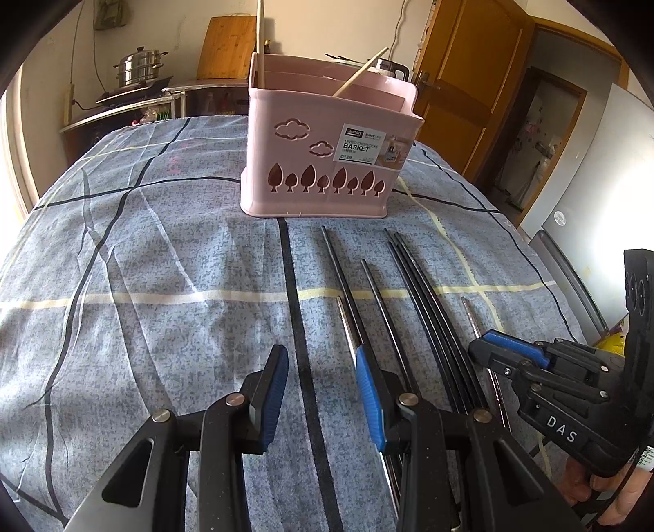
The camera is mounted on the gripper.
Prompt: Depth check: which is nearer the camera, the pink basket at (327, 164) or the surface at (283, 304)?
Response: the surface at (283, 304)

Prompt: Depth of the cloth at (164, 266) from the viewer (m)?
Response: 0.149 meters

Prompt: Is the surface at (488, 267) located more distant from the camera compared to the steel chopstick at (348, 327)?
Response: yes

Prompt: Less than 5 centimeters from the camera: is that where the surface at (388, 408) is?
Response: no

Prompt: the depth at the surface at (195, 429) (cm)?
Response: 6.3 centimeters

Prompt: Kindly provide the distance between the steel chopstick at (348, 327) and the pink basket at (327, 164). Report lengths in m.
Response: 0.132 meters

